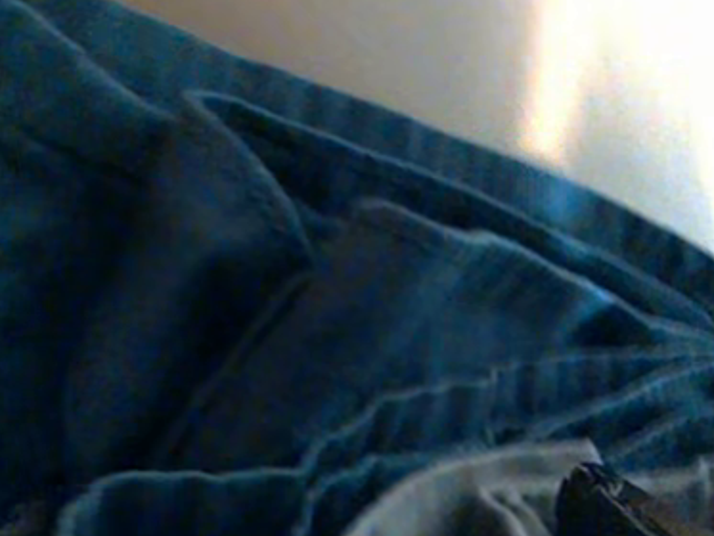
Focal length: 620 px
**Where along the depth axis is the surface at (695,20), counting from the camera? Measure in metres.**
The estimated depth of the surface at (695,20) from the camera is 0.213 m.

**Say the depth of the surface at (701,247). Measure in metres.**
The range from the camera to the surface at (701,247) is 0.230 m.

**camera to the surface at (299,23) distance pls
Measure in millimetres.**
The surface at (299,23) is at a depth of 135 mm.

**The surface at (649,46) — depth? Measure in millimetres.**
The range from the camera to the surface at (649,46) is 200 mm.

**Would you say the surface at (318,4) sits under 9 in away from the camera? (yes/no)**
yes

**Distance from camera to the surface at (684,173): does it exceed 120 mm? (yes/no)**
yes

